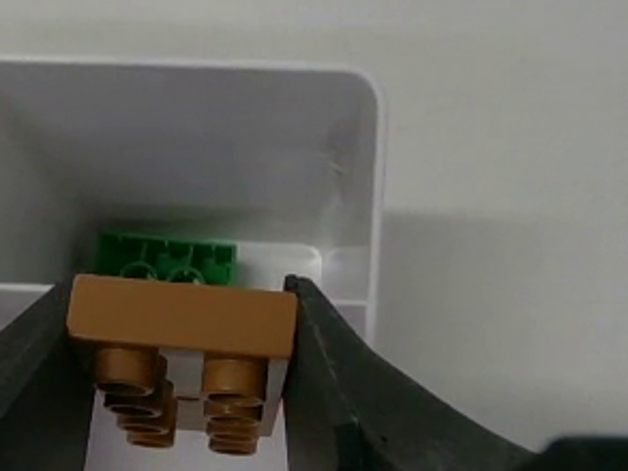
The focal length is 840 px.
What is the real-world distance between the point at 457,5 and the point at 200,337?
0.25m

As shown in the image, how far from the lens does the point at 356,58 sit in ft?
1.09

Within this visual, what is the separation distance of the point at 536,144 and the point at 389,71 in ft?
0.20

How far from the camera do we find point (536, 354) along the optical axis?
304mm

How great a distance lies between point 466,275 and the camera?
0.31 metres

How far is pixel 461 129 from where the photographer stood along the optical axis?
32.7 cm

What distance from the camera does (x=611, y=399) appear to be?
30.1 cm

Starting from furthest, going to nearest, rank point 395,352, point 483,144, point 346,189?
1. point 483,144
2. point 395,352
3. point 346,189

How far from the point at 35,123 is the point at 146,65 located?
1.74 inches

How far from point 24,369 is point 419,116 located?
9.81 inches

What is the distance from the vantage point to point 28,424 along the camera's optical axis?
0.309ft

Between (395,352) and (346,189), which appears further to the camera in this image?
(395,352)

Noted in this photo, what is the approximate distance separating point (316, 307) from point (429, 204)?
0.638 feet

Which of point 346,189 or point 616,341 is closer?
point 346,189

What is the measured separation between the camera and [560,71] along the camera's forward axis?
335mm

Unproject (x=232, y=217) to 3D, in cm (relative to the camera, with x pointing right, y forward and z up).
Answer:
(-2.7, 27.9, 0.6)

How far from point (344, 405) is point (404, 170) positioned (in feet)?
0.78

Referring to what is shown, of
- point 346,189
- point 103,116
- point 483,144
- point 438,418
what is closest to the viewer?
point 438,418

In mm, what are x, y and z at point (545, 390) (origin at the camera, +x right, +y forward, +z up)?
(78, 301, -53)

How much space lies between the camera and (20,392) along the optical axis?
0.09 m

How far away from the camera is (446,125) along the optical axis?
0.33 metres

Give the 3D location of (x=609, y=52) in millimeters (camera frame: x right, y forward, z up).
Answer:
(114, 338, 72)

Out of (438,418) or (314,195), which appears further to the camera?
(314,195)
